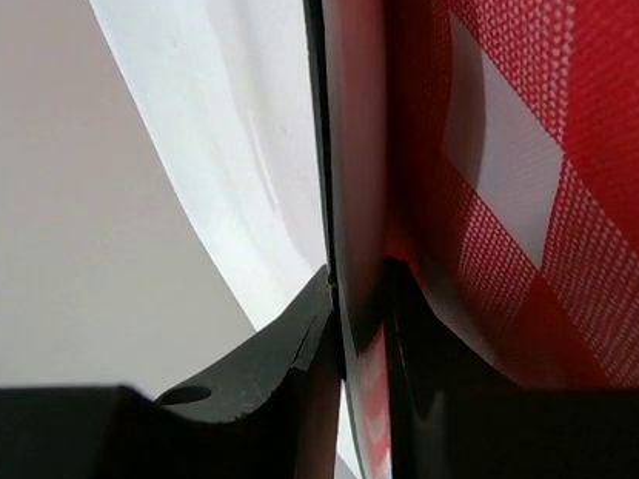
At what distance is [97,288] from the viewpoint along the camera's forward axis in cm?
49.3

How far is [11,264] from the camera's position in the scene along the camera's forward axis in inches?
16.90

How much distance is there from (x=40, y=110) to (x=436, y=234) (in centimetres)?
31.3

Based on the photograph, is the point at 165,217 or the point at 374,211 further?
the point at 165,217

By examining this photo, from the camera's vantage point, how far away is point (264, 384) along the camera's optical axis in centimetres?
7.9

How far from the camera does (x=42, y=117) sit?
36.7cm

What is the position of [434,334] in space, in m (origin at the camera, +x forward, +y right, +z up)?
(0.096, 0.018, -0.015)

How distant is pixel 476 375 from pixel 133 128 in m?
0.37

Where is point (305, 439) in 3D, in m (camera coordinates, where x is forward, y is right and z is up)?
(0.083, -0.002, -0.026)

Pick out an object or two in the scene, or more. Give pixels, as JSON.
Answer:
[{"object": "cloth", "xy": [630, 130]}]

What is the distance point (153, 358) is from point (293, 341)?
0.54 m

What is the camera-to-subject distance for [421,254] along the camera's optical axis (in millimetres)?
132

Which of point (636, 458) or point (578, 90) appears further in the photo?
point (578, 90)

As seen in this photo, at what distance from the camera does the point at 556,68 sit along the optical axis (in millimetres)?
67

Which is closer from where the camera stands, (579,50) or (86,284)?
(579,50)

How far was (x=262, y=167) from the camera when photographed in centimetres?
20.9

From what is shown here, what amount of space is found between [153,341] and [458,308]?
49.6 centimetres

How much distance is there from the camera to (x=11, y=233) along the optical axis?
1.352 ft
